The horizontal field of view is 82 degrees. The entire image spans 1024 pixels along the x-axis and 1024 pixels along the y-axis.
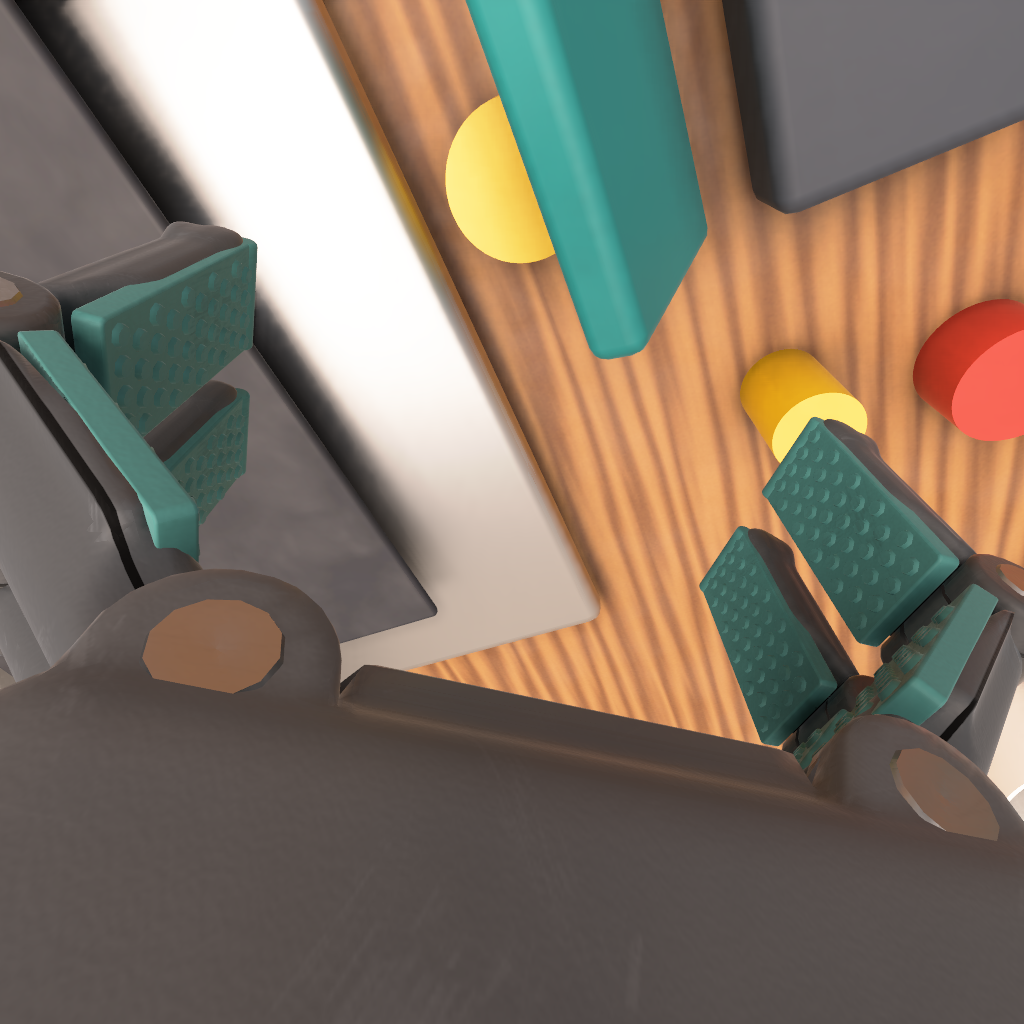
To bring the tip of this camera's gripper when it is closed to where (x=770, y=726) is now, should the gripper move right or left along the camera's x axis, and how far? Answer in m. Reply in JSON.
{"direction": "right", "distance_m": 0.048}

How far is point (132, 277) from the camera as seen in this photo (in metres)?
0.077

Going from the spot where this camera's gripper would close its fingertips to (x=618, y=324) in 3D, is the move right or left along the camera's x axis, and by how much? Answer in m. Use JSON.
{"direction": "right", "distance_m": 0.031}

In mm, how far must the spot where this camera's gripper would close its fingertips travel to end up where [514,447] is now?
174

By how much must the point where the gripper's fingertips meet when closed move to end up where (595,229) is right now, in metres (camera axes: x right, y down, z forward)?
(0.022, -0.062, 0.033)

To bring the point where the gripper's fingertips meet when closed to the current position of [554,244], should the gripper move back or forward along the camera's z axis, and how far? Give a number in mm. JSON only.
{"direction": "forward", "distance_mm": 42}

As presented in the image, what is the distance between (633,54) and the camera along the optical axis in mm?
176

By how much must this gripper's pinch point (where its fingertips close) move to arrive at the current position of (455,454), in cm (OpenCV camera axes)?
(-3.0, -1.5, 17.4)

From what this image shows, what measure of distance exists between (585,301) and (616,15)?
3.06 inches

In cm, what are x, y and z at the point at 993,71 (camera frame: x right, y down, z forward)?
(15.8, -14.4, 19.3)

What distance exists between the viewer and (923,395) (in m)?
0.295

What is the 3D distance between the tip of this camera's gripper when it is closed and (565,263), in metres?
0.073

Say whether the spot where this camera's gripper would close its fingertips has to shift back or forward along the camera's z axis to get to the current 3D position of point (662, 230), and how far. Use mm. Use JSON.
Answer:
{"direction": "forward", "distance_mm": 65}

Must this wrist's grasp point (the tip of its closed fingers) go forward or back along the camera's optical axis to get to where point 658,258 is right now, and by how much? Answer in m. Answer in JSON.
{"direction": "forward", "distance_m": 0.061}

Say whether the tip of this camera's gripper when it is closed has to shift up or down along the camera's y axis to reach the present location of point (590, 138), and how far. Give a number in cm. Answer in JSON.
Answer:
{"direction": "up", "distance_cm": 8.1}

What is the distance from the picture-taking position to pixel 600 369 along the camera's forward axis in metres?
0.299

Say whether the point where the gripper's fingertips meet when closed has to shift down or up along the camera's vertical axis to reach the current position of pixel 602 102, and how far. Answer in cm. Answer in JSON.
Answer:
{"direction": "up", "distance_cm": 9.4}

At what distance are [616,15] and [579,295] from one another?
0.076 metres

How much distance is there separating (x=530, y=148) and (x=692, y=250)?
90mm

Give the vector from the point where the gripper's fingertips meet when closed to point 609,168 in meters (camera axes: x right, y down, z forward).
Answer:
(0.025, -0.078, 0.032)
